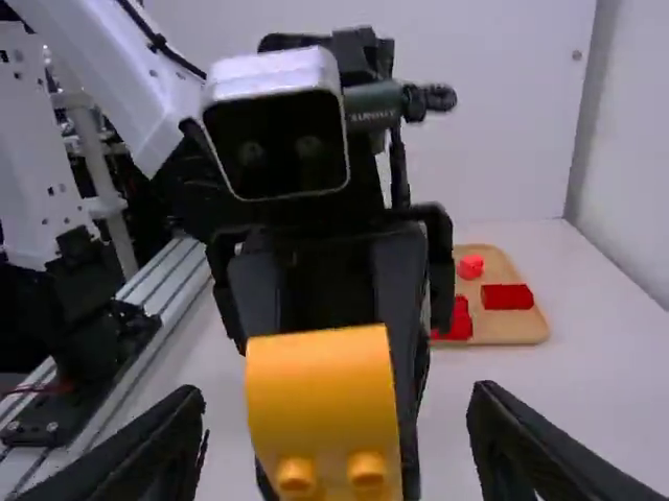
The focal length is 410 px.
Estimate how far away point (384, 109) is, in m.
0.137
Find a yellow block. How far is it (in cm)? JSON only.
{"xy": [319, 386], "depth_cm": 8.5}
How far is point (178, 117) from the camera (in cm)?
24.5
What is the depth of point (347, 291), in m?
0.164
